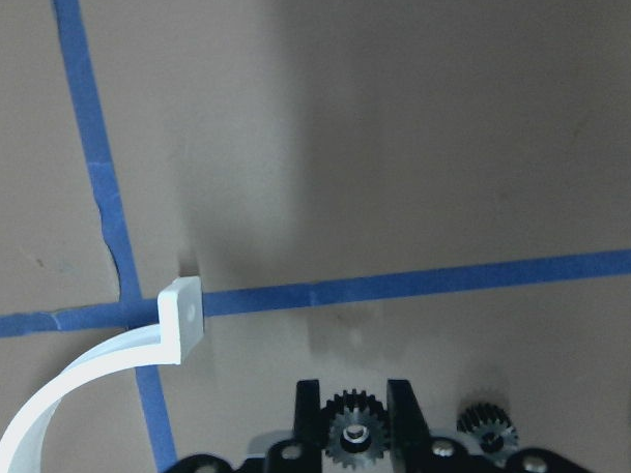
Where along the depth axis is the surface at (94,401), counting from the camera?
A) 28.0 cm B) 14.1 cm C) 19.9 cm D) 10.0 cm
C
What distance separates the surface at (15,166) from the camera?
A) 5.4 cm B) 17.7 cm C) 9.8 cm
B
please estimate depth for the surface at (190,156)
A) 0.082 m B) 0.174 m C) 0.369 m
B
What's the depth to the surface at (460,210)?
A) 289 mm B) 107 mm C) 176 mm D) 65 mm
C
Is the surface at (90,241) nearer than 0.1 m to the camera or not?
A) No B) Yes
A
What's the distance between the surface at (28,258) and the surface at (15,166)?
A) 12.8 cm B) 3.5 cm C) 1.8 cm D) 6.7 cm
B
